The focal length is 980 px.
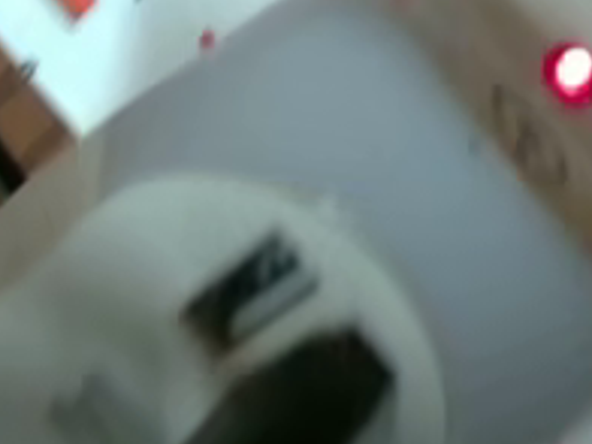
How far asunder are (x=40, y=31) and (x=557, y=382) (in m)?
0.074

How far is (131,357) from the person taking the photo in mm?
87

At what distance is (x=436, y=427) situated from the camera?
0.077m

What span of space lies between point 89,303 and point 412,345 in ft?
0.096

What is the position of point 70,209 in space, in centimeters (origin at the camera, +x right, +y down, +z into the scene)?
(-1.9, -0.1, 8.6)

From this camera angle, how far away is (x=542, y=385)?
0.077m

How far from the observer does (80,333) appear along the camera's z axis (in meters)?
0.088

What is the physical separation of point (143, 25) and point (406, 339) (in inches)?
2.15

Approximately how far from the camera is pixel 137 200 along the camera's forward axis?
80 millimetres

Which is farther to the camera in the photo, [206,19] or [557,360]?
[206,19]

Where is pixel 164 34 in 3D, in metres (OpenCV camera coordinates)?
(-0.015, -0.021, 0.111)

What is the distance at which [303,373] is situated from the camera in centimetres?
7.4

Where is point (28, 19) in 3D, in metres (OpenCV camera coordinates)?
(-0.032, -0.024, 0.118)

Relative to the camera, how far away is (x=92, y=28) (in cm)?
11.5

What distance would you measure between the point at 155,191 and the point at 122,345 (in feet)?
0.052

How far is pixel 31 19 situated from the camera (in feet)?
0.386

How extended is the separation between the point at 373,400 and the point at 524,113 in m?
0.027

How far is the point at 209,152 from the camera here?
3.04 inches

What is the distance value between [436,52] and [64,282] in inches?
1.48
